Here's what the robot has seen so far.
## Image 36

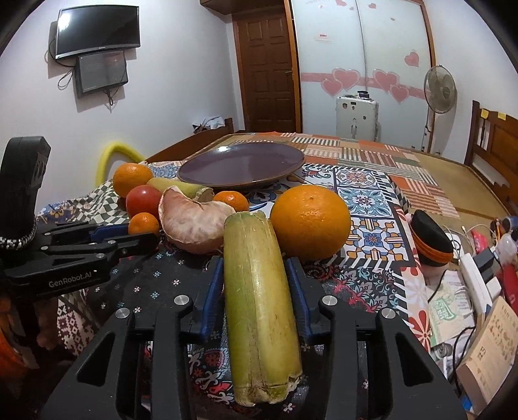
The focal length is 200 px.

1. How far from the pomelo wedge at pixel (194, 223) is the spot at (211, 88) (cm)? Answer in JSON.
{"value_cm": 247.4}
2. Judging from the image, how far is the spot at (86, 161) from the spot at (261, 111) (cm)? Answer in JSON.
{"value_cm": 236.3}
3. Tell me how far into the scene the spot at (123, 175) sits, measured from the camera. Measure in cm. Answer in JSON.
{"value_cm": 23.3}
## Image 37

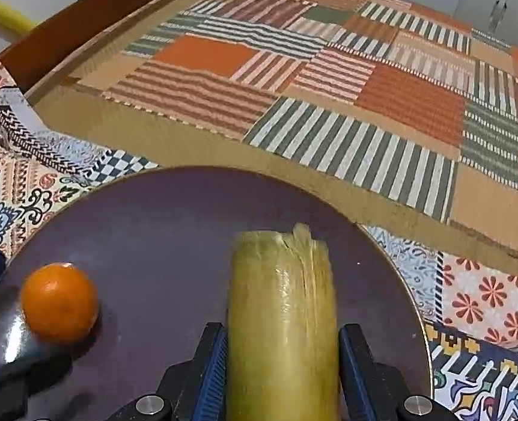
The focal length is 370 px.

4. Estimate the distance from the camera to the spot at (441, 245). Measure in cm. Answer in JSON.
{"value_cm": 40.7}
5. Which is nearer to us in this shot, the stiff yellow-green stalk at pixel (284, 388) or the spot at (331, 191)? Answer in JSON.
{"value": "stiff yellow-green stalk at pixel (284, 388)"}
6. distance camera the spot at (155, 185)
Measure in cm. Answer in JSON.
{"value_cm": 18.2}
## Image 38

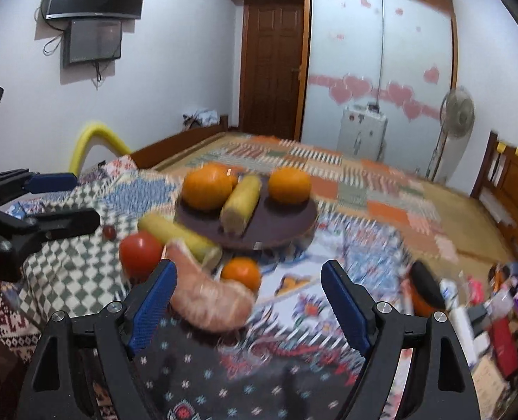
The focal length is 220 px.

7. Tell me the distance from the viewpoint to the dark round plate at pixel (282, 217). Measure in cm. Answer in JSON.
{"value_cm": 29.3}
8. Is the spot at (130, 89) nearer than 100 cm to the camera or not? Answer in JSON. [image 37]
{"value": true}
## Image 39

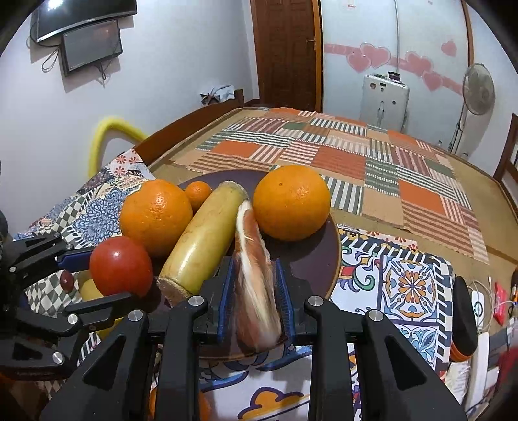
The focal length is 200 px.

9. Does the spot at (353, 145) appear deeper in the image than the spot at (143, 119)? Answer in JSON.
{"value": false}
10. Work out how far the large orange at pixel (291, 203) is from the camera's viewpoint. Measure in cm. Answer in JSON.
{"value_cm": 13.8}
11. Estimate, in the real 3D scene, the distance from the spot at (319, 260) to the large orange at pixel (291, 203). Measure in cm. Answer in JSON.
{"value_cm": 4.8}
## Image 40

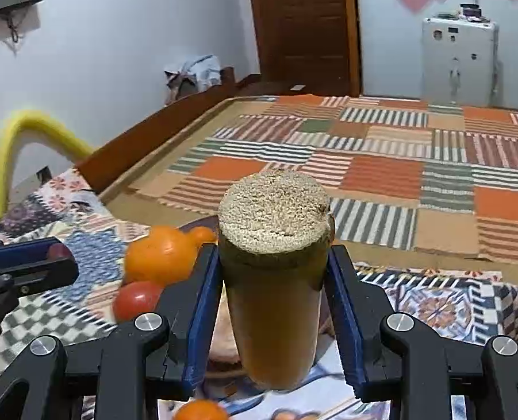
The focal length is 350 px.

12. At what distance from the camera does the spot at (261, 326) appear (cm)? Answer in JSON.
{"value_cm": 11.9}
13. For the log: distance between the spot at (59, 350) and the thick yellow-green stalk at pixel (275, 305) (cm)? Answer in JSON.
{"value_cm": 6.5}
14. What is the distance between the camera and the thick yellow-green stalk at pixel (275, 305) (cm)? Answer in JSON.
{"value_cm": 11.0}
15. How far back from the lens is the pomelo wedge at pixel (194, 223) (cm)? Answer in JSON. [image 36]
{"value_cm": 15.6}
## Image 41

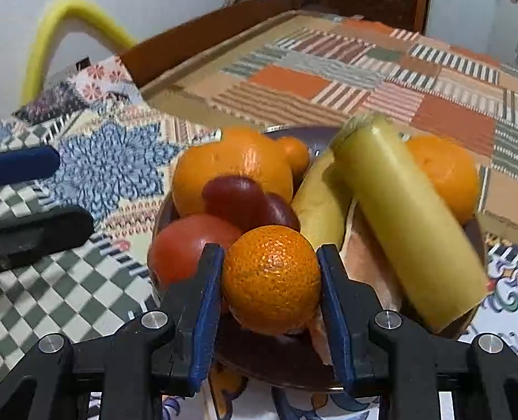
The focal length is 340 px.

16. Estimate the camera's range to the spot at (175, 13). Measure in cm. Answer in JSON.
{"value_cm": 145.0}
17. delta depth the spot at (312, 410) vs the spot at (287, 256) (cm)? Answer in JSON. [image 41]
{"value_cm": 3.5}
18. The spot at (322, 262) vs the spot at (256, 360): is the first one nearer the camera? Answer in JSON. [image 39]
{"value": false}
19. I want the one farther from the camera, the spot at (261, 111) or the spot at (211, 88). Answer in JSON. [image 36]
{"value": "spot at (261, 111)"}
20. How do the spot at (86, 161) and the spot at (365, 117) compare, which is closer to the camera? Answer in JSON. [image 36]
{"value": "spot at (86, 161)"}
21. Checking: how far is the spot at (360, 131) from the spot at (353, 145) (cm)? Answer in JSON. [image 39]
{"value_cm": 19.2}
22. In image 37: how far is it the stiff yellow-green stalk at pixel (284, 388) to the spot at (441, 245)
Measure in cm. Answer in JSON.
{"value_cm": 37.7}
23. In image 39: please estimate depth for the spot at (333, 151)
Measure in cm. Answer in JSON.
{"value_cm": 67.1}
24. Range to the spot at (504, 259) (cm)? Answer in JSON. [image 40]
{"value_cm": 50.8}
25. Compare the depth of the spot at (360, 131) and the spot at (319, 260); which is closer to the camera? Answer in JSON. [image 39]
{"value": "spot at (319, 260)"}
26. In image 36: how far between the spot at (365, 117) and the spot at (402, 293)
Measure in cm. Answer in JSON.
{"value_cm": 172.1}
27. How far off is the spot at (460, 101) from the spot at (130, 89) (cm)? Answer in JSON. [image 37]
{"value_cm": 58.8}
